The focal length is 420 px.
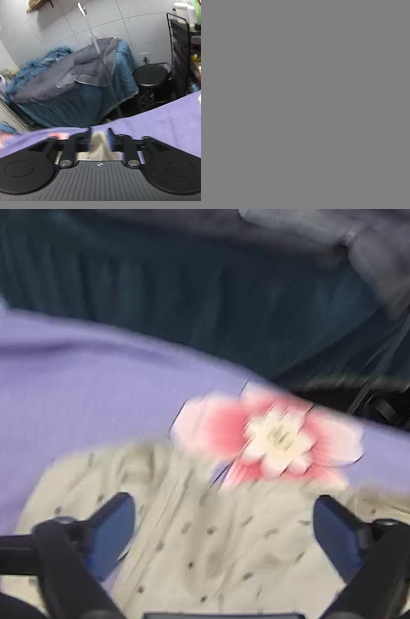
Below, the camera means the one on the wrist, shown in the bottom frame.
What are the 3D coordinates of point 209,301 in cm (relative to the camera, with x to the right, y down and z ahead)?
(0.8, -21.8, 78.3)

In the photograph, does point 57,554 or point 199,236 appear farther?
point 199,236

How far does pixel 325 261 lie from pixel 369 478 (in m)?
0.387

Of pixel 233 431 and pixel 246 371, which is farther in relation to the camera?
pixel 246 371

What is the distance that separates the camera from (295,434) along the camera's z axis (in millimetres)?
372

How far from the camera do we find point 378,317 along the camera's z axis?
67.9 centimetres

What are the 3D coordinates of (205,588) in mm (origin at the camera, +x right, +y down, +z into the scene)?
(0, 119, 267)

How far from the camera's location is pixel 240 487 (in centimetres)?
33.0

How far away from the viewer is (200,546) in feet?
0.907

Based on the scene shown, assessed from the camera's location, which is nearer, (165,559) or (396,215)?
(165,559)

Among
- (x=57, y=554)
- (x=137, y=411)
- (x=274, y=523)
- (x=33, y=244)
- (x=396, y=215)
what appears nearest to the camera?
(x=57, y=554)

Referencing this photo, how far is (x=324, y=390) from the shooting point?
89.9cm

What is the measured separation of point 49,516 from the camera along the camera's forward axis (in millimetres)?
268

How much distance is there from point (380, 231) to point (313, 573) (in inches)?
21.88

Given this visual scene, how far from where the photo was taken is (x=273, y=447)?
360 mm

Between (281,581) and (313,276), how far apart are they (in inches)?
20.05

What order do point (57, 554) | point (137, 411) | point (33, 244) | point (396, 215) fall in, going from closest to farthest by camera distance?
point (57, 554)
point (137, 411)
point (396, 215)
point (33, 244)

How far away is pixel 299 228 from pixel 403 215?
0.216 m

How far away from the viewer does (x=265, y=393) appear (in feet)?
1.306

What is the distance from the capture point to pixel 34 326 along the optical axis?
0.385 metres

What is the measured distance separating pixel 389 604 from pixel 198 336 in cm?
81.8

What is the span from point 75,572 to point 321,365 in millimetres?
801

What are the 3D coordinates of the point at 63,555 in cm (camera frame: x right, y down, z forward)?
(-3.1, 3.1, 8.2)
